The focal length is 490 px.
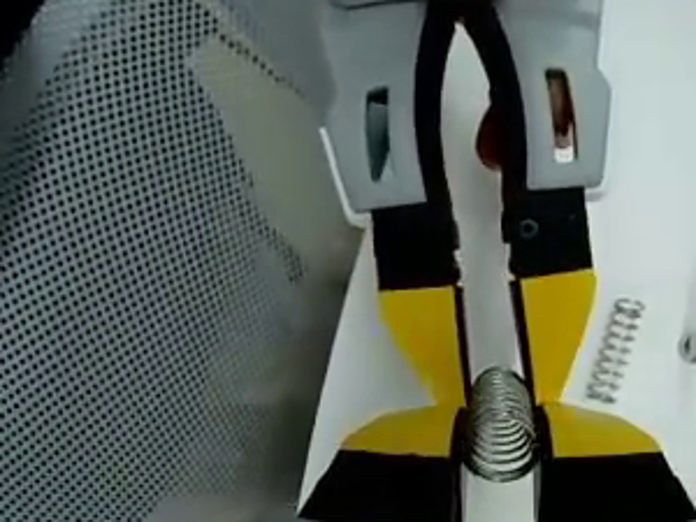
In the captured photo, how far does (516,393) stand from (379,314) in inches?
5.06

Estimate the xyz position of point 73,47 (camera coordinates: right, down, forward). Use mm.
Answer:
(-107, -70, 148)

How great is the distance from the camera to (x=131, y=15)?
16.2 centimetres

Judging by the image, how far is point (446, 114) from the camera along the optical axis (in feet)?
0.892

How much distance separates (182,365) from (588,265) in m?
0.192

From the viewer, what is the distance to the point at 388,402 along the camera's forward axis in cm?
23.1

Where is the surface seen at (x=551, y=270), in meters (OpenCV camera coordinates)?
(0.052, 0.003, 0.118)

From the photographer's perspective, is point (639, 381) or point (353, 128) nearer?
point (353, 128)

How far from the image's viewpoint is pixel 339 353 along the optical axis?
245 millimetres

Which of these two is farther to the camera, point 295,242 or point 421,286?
point 295,242

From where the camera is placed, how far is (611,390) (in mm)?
205

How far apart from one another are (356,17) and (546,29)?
5.4 cm

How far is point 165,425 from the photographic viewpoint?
8.84 inches

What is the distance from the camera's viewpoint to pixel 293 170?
277 mm

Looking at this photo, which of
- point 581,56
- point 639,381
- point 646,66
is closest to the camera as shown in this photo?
point 581,56

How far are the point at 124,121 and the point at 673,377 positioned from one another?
27.4 cm

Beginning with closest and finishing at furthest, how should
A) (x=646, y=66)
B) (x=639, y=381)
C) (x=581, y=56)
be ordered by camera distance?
(x=581, y=56) → (x=639, y=381) → (x=646, y=66)

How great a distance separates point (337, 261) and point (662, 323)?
8.12 inches

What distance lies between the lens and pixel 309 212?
0.298m

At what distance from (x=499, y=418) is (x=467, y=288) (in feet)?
0.426

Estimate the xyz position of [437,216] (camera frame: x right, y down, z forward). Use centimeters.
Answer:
(2.3, -1.2, 12.7)

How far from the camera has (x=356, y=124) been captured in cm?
13.0

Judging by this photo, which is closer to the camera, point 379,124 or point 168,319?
point 379,124
